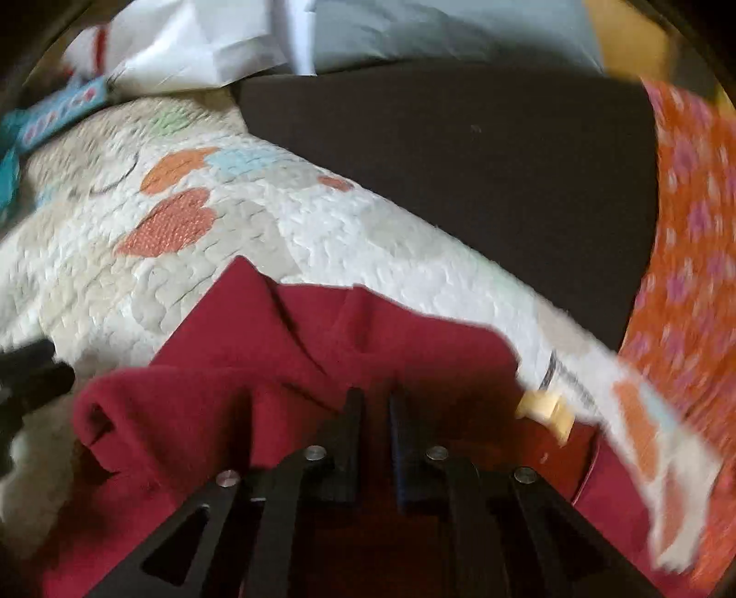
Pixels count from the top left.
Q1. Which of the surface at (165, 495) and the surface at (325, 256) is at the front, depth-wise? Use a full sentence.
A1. Comparing the surface at (165, 495) and the surface at (325, 256), the smaller distance from the camera belongs to the surface at (165, 495).

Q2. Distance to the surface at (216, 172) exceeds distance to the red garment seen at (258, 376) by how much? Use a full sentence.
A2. Relative to the camera, the surface at (216, 172) is deeper than the red garment seen at (258, 376) by 10.8 cm.

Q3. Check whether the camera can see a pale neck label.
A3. Yes

